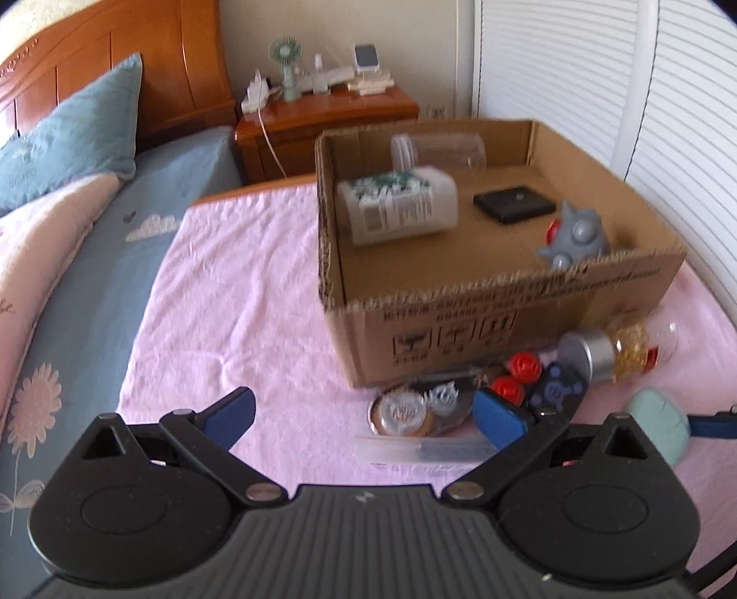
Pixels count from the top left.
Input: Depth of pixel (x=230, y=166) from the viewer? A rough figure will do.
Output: About 0.75 m
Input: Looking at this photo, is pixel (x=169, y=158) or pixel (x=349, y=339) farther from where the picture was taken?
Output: Pixel (x=169, y=158)
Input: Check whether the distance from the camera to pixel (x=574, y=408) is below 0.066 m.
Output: No
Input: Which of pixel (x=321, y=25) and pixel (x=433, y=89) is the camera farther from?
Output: Pixel (x=433, y=89)
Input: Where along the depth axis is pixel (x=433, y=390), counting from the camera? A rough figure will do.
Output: About 0.19 m
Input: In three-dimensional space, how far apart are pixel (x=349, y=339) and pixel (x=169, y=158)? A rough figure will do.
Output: About 0.85 m
